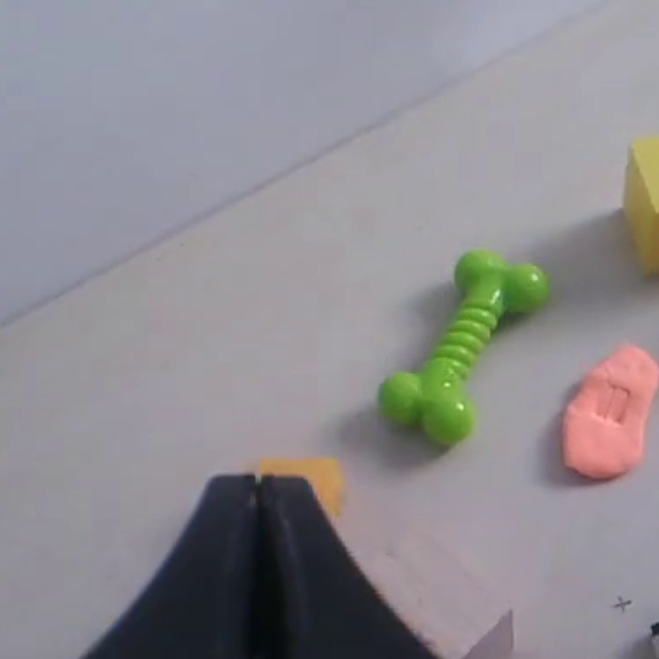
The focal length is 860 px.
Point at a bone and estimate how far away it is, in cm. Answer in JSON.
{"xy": [464, 346], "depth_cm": 51.5}
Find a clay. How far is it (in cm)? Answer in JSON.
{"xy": [610, 413], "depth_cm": 48.4}
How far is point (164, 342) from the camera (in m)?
0.610
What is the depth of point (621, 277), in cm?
54.5
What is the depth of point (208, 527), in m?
0.098
